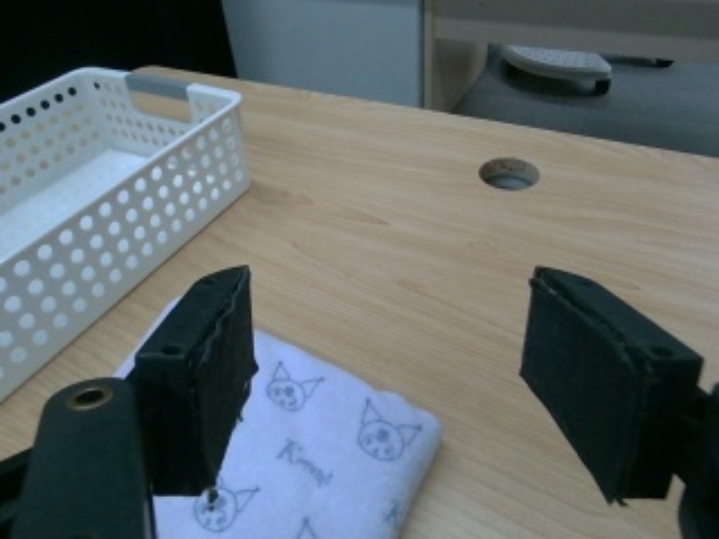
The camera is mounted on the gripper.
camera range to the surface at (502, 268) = 34 cm
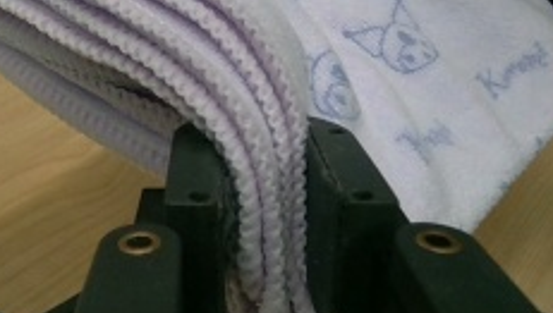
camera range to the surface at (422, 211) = 13 cm
